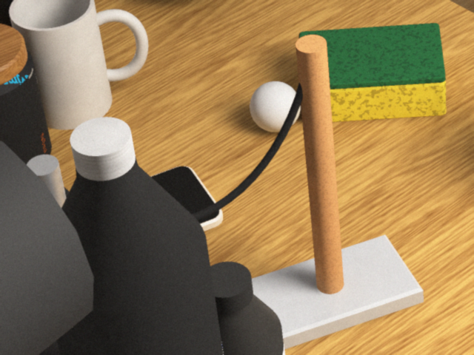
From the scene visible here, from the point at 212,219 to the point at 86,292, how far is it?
507 mm

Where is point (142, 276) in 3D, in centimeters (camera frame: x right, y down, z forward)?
(-4.7, 5.0, 80.0)

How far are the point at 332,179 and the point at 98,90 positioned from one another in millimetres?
309

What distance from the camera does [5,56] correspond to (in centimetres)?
119.3

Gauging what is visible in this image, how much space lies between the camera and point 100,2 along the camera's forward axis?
1430mm

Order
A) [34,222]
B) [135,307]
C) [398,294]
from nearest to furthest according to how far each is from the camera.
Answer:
[34,222] → [135,307] → [398,294]

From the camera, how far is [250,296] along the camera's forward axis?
3.072 feet

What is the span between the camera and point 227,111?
1294mm

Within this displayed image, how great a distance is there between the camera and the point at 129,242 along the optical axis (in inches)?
31.33

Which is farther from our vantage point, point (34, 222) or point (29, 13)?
point (29, 13)

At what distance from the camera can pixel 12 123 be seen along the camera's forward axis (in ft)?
3.968

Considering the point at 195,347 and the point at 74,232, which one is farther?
the point at 195,347

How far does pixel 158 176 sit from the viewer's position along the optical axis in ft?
4.029

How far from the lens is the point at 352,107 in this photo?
1.259 meters

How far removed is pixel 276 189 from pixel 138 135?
0.438 feet

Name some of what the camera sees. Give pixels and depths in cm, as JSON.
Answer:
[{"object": "mug", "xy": [73, 56], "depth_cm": 125.3}, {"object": "sponge", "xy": [385, 72], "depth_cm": 124.9}]

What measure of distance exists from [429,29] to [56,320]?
67.7 centimetres

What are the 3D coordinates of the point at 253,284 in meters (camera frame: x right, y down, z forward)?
(0.012, 0.075, 1.120)
